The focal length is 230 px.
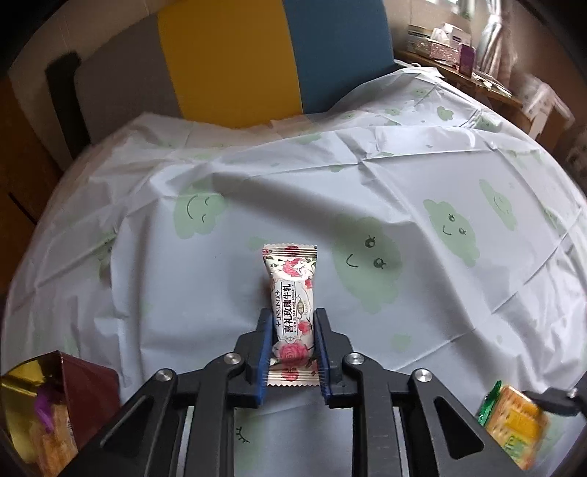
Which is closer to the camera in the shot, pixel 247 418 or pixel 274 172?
pixel 247 418

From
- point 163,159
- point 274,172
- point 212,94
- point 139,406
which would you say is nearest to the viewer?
point 139,406

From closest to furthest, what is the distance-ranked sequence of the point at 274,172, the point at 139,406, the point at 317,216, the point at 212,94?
1. the point at 139,406
2. the point at 317,216
3. the point at 274,172
4. the point at 212,94

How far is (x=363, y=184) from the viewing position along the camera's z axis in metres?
0.17

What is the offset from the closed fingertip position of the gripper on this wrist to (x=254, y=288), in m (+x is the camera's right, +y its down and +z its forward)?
(-0.022, -0.014, 0.004)

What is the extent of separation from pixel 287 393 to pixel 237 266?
0.08 meters

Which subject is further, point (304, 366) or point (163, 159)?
point (163, 159)

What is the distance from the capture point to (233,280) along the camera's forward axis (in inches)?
5.44

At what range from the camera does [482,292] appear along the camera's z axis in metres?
0.12

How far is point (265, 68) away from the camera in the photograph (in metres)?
0.49

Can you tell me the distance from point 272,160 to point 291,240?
0.09m

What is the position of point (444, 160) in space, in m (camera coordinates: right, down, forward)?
(0.171, -0.106, 0.191)

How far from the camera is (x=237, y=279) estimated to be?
0.454 feet

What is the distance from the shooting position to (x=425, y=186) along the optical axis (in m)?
0.17

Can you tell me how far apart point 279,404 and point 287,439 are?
0.02m

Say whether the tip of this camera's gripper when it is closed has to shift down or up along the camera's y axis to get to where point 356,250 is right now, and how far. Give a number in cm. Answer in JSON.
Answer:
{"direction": "up", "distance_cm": 3.8}

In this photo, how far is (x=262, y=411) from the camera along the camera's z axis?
98mm

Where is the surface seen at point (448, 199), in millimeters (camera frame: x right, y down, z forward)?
(142, -50, 164)

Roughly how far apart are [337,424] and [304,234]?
12.1 cm

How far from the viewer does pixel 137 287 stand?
5.39 inches

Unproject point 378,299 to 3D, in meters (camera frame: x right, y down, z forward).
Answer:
(0.052, 0.027, 0.126)

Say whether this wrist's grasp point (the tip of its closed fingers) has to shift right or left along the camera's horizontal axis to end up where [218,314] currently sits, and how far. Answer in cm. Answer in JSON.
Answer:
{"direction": "left", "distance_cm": 4.3}

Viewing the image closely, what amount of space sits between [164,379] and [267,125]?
694mm

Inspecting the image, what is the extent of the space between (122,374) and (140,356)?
0.03m

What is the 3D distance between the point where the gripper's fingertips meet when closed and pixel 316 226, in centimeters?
6.2

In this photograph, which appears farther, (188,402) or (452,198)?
(452,198)

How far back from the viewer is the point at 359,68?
52.5 centimetres
